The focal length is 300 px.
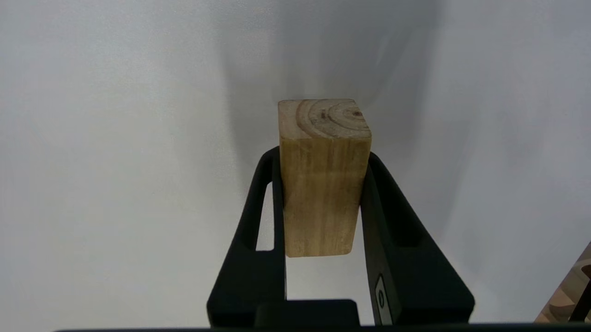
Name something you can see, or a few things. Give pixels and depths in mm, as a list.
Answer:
- arched block (323,175): 101 mm

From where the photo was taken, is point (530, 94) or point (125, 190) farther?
point (125, 190)

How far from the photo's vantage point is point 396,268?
0.070 metres

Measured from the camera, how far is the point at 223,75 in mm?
124

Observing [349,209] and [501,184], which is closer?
[349,209]

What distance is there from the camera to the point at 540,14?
0.370ft

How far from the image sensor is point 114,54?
11.8cm

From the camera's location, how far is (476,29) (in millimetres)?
115

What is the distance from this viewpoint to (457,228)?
0.174 m

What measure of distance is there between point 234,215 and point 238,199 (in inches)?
0.47

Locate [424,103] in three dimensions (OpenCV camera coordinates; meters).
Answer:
(0.055, -0.030, 0.131)

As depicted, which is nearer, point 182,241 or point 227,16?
point 227,16

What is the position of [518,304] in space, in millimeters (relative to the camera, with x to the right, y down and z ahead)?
(161, 99, 216)

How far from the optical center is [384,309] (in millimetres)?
73

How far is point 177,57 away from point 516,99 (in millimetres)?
147

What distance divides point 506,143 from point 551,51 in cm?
4.2

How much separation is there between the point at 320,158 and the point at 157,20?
0.269 ft

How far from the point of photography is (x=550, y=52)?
0.396 ft
